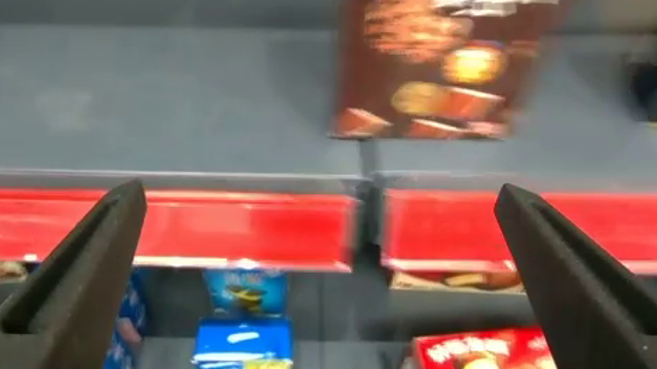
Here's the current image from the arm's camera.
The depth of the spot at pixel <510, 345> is 49.4 cm.
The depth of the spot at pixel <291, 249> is 23.3 cm.
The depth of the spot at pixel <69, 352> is 7.4 cm.
